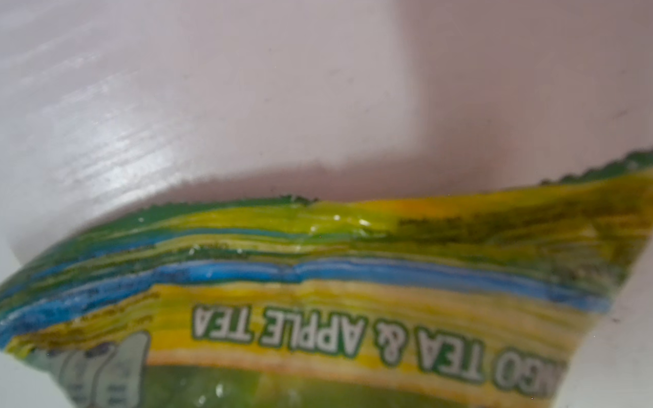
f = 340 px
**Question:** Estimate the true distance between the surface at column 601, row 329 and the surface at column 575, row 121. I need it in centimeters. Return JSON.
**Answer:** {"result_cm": 6.0}

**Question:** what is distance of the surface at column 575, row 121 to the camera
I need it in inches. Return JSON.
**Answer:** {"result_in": 3.2}

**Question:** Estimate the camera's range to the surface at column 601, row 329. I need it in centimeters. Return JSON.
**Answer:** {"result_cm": 10.2}

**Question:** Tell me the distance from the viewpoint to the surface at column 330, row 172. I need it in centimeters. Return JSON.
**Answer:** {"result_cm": 7.8}

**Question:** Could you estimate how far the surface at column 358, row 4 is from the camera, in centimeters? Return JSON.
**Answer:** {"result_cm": 6.9}

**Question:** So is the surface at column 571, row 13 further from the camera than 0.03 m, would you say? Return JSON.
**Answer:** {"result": true}

